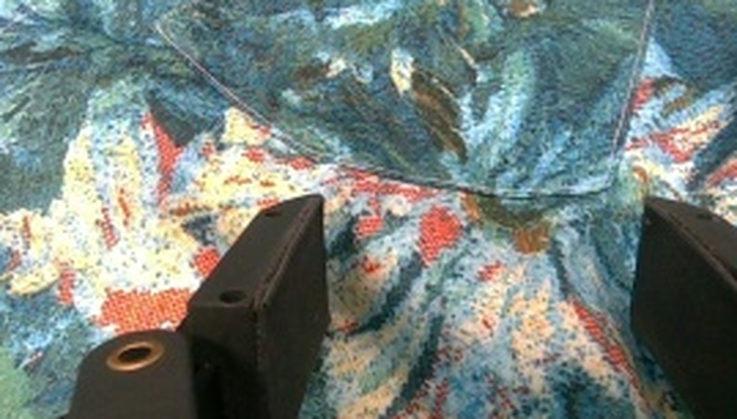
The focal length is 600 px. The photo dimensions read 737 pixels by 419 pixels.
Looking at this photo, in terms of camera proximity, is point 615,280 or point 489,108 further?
point 489,108

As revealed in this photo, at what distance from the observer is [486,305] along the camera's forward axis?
9.0cm

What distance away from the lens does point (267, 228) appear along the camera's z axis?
8.4 centimetres

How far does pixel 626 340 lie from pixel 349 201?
0.053 metres

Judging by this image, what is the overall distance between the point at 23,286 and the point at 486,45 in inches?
4.15

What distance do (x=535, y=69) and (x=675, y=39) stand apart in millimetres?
34

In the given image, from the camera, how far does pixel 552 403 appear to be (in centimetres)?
8.4

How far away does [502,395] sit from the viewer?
0.085 m

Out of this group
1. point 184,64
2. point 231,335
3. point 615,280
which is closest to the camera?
point 231,335

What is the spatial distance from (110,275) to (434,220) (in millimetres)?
61

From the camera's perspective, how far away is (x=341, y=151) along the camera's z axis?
0.407 ft

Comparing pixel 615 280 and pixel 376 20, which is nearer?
pixel 615 280

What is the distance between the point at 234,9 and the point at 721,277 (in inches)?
4.82

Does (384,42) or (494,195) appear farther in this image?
(384,42)

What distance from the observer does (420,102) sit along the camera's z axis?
0.127 m

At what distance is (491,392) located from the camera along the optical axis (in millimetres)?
85

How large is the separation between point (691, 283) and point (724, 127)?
4.4cm

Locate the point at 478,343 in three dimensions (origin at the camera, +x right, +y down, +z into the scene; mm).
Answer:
(17, 20, 88)

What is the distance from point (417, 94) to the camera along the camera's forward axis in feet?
0.421

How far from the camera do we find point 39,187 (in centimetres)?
12.7

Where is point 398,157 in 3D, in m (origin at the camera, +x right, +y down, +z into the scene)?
(0.006, -0.011, 0.122)

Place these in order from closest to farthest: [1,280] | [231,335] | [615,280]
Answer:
[231,335] → [615,280] → [1,280]

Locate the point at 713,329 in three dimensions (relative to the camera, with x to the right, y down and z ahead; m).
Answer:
(0.042, 0.015, 0.069)
